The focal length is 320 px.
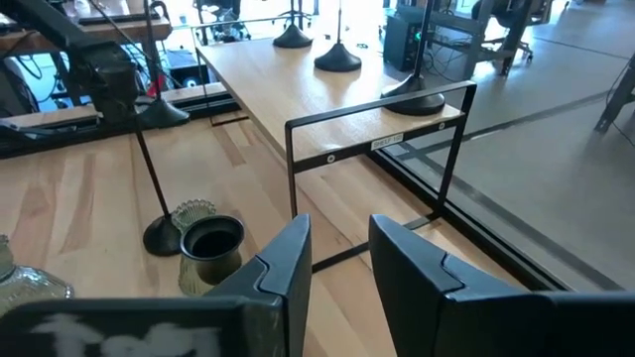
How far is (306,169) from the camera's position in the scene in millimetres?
271

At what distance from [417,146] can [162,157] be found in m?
1.94

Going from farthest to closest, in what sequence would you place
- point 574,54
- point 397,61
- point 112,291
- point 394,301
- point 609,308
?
point 574,54
point 397,61
point 112,291
point 394,301
point 609,308

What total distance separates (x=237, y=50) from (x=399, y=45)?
3161 millimetres

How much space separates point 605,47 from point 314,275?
16.010ft

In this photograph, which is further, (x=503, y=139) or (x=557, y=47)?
(x=557, y=47)

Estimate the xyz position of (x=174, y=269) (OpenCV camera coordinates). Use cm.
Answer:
(-15.6, 10.3, 35.4)

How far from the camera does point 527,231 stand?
1558 millimetres

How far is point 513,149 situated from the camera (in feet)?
7.10

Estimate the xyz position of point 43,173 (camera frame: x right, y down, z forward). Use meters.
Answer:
(-0.428, -0.005, 0.501)

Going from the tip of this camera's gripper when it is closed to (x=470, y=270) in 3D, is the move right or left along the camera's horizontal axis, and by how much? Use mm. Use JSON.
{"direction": "right", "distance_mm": 23}

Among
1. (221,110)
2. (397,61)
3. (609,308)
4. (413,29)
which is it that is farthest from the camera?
(397,61)

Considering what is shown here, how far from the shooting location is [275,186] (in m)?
0.47

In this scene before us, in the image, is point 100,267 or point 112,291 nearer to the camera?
point 112,291

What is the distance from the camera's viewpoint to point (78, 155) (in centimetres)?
54.5

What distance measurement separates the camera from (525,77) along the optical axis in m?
3.25

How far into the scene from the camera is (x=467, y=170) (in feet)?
6.49

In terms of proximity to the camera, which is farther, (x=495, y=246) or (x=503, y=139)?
(x=503, y=139)

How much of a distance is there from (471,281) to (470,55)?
3.49 metres

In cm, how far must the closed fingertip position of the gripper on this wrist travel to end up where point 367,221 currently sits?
31.2

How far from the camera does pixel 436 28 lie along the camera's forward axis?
11.175 ft

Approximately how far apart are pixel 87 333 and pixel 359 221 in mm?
390

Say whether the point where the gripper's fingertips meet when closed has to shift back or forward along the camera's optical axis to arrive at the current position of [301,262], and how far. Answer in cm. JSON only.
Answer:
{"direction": "back", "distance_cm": 3.6}

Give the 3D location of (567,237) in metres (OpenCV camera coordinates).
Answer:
(1.195, 0.292, 1.520)

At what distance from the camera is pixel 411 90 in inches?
13.21

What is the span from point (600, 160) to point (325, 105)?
2487 millimetres

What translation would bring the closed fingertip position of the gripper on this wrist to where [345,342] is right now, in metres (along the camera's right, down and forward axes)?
(0.016, 0.131, 0.180)
